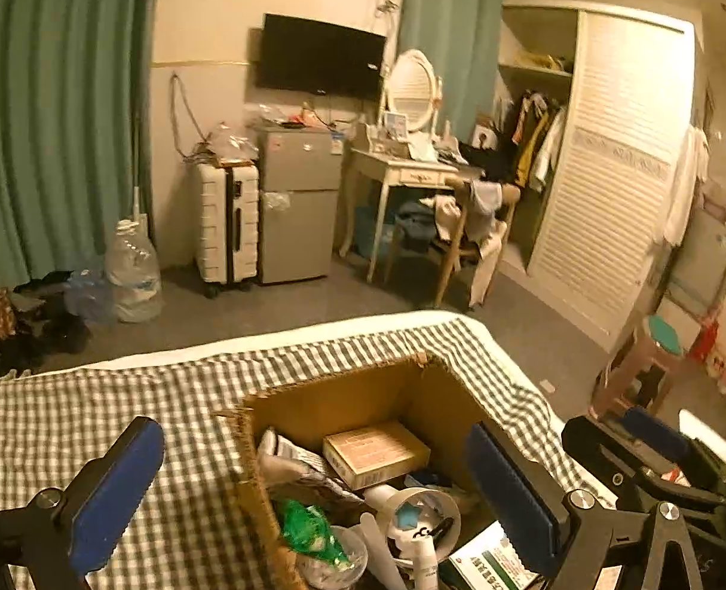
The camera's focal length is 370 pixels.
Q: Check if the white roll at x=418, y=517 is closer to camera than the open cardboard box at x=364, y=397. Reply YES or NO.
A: YES
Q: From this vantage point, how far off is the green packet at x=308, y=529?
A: About 0.233 m
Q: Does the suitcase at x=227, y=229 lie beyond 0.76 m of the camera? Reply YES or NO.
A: YES
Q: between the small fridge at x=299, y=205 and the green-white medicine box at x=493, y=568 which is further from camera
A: The small fridge
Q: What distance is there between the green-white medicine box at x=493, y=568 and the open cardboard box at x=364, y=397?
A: About 0.226 m
